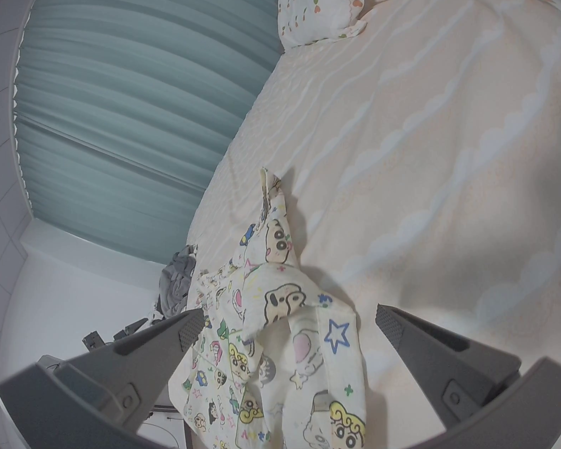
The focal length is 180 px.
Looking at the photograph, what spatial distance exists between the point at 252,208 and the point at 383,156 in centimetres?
28.5

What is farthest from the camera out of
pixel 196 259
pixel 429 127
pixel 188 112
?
pixel 188 112

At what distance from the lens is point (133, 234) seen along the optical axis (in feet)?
6.534

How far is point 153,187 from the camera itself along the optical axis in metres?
1.567

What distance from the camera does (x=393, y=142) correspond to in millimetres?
138

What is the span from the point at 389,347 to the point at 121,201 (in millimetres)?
2367

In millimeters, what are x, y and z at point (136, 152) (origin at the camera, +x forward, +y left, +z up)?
(1286, 1264, 612)

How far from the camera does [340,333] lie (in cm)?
12.9

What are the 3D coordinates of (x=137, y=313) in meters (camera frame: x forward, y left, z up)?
(2.120, 2.078, -1.295)

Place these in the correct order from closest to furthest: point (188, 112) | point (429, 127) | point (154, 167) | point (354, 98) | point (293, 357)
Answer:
1. point (429, 127)
2. point (293, 357)
3. point (354, 98)
4. point (188, 112)
5. point (154, 167)

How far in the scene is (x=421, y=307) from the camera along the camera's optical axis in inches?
3.49

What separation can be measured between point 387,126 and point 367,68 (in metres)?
0.141

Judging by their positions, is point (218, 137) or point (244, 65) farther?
point (218, 137)

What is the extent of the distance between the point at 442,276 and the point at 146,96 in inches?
67.88

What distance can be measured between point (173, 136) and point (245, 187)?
127.0cm

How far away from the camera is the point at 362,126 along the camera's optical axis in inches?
6.91

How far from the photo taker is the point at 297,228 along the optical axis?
217 millimetres

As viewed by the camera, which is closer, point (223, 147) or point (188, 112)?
point (188, 112)

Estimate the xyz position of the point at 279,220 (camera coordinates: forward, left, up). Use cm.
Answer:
(21.6, 0.1, 0.5)

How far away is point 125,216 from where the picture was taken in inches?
69.25

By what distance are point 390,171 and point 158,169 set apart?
1.838 meters

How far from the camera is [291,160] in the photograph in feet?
0.983

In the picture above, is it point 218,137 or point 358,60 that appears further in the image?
point 218,137
